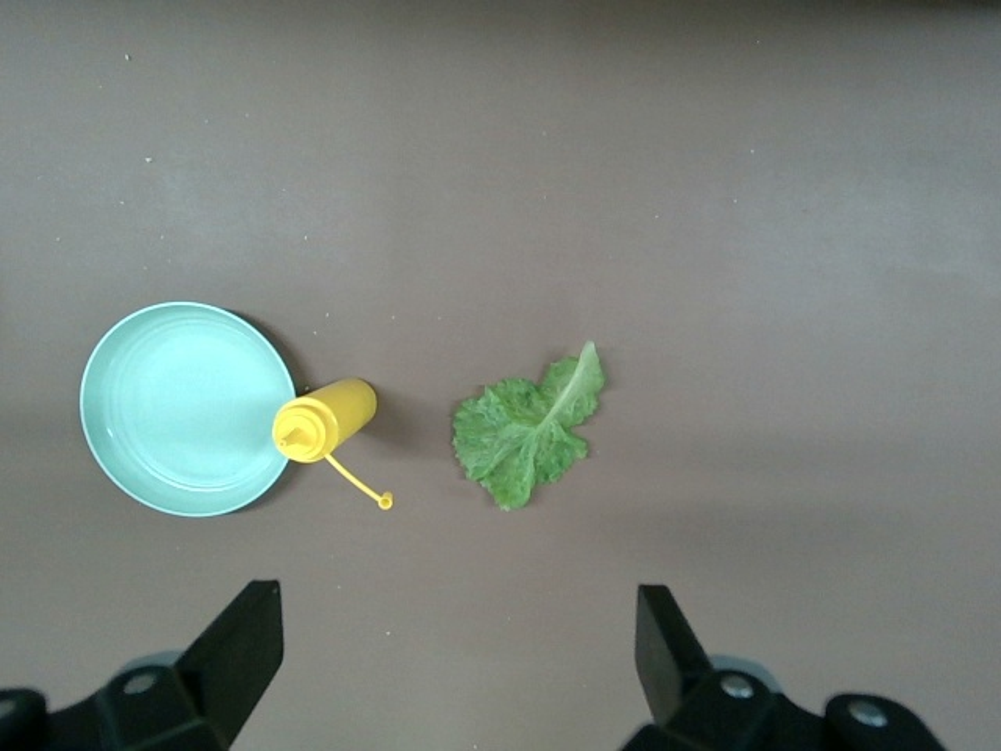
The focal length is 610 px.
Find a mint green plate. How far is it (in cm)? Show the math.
Location: (185, 387)
Edges: (173, 514), (197, 304)
Apparent span = sqrt((197 - 173)^2 + (514 - 304)^2) = 211 px
Actual span ≈ 19.7 cm
Depth = focal length * actual span / apparent span = 610 * 19.7 / 211 = 57.0 cm
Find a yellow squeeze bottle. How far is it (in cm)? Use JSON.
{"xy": [315, 423], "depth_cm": 42.0}
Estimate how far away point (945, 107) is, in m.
0.54
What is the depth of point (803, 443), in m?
0.57
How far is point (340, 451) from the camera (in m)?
0.58
